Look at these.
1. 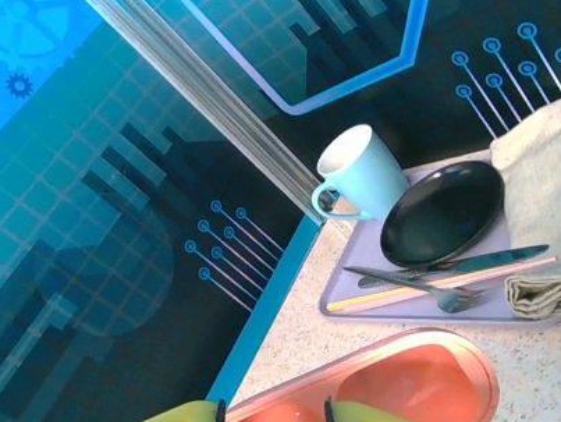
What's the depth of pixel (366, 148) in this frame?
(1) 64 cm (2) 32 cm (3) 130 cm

(1) 64 cm

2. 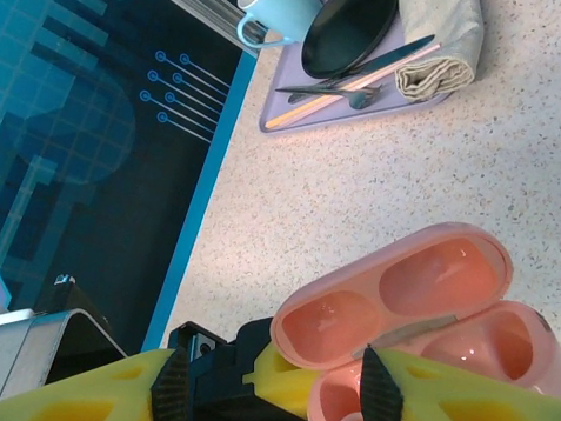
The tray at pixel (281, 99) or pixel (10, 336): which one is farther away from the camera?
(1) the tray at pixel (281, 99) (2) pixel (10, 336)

(1) the tray at pixel (281, 99)

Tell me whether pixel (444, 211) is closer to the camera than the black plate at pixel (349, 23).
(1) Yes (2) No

(1) Yes

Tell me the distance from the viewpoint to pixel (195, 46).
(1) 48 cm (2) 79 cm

(2) 79 cm

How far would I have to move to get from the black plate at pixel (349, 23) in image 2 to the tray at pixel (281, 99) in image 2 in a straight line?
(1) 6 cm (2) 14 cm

(2) 14 cm

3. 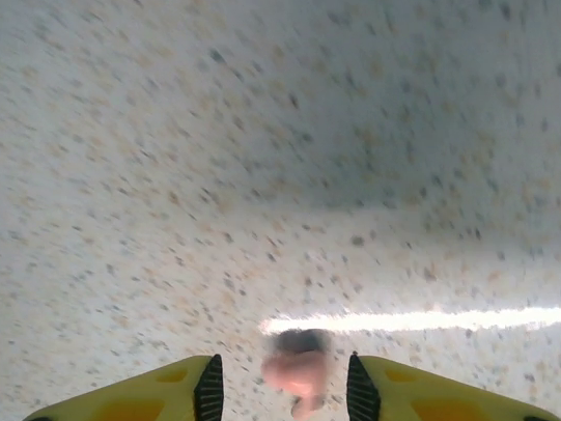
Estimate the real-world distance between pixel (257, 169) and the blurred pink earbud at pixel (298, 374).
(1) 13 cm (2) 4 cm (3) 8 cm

(3) 8 cm

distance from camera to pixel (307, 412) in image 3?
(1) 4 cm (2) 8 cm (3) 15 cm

(3) 15 cm

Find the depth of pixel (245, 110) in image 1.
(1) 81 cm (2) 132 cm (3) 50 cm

(1) 81 cm

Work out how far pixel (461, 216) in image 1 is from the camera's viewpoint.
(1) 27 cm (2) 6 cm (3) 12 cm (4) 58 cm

(4) 58 cm

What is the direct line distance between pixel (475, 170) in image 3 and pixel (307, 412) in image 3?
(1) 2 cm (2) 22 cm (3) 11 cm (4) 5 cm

(3) 11 cm

